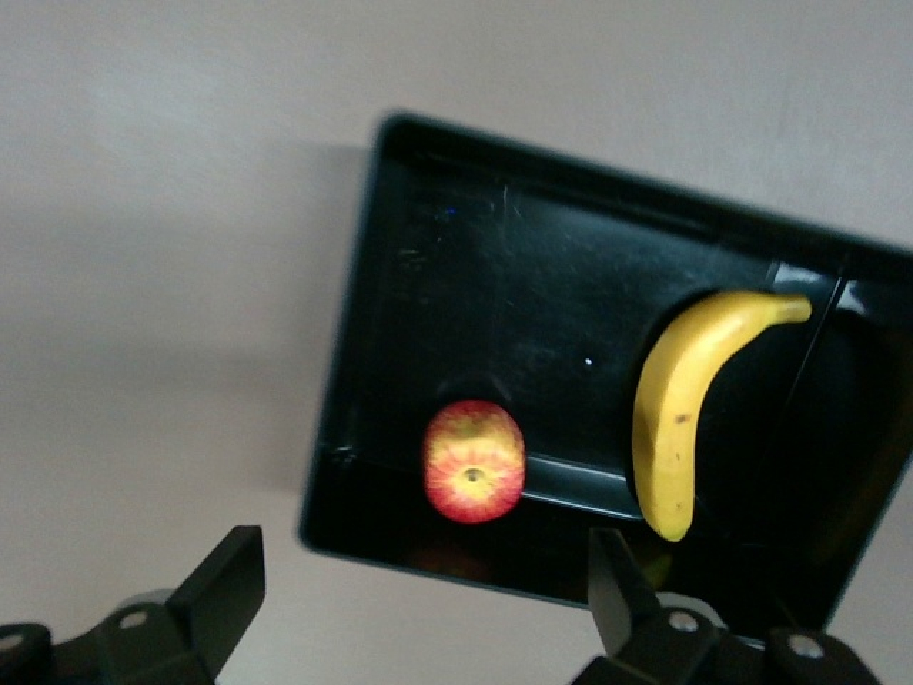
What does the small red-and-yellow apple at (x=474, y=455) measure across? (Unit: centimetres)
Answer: 6.2
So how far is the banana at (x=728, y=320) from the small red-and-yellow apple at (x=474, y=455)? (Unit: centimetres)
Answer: 17.9
